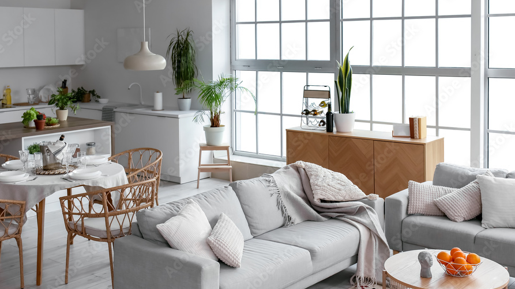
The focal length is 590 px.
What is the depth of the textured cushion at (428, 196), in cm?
465.6
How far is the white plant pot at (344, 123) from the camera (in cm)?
645.3
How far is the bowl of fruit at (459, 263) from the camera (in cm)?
348.8
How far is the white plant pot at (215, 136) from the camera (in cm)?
750.4
